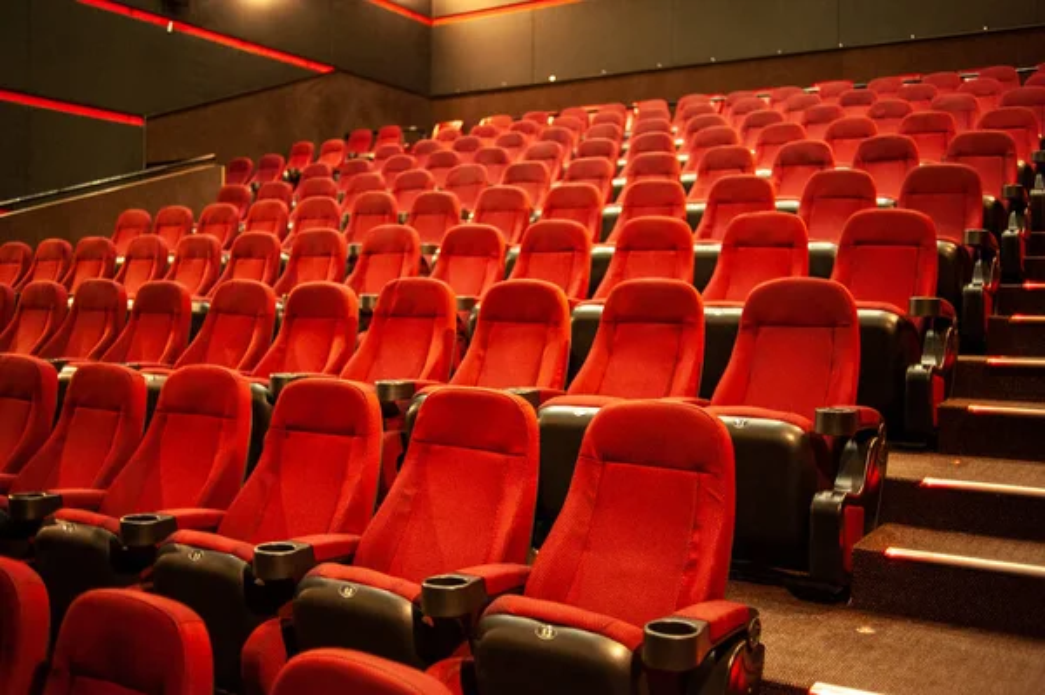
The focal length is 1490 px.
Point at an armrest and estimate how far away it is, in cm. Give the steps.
Location: (695, 634)
Opposite edges: (643, 655), (756, 612)
Size in pixels = √((756 − 643)² + (655 − 612)²) = 121 px
Real size ≈ 23.6 cm
Depth = focal length × real size ÷ size in pixels = 1490 × 23.6 ÷ 121 = 290.6 cm
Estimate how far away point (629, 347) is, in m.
4.62
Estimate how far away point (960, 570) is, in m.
3.63
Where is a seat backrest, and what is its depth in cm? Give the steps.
Location: (643, 514)
Opposite edges: (594, 612), (697, 408)
Size in pixels = √((697 − 594)² + (612 − 408)²) = 229 px
Real size ≈ 51.1 cm
Depth = focal length × real size ÷ size in pixels = 1490 × 51.1 ÷ 229 = 332.5 cm
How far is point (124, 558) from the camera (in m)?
3.99
